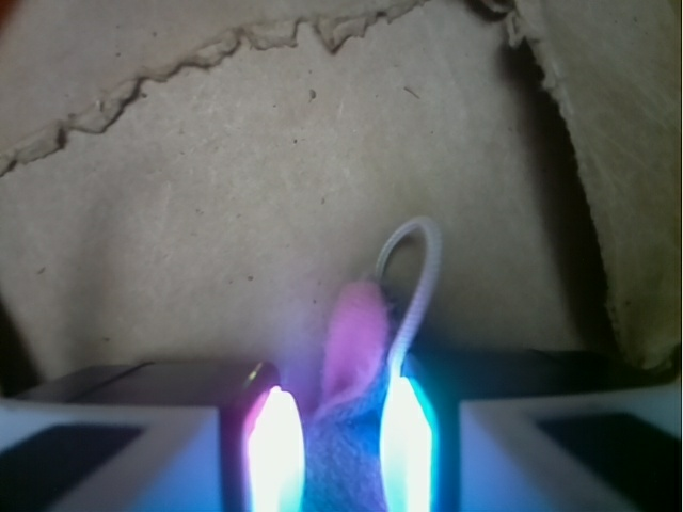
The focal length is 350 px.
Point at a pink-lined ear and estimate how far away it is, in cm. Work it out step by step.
Location: (359, 324)
Opposite edges: (347, 400), (366, 282)
Size in pixels = sqrt((366 - 347)**2 + (400 - 282)**2) = 120 px
Physical size ~ 2.3 cm
Distance from the camera = focal length * physical size / size in pixels = 350 * 2.3 / 120 = 6.7 cm
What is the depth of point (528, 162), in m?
0.070
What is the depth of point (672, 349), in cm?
6.4
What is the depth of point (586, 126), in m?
0.062
